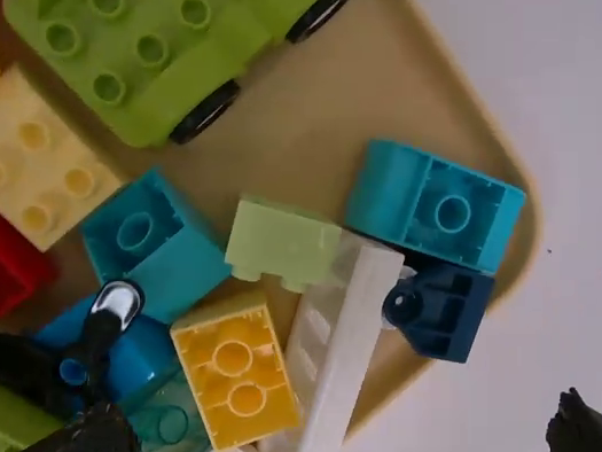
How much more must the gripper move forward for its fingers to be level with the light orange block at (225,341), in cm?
About 5 centimetres.
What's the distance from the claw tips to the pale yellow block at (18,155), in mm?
My estimate: 116 millimetres.
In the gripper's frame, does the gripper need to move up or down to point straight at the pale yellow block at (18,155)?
It's up.
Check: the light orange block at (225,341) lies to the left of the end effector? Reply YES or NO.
YES
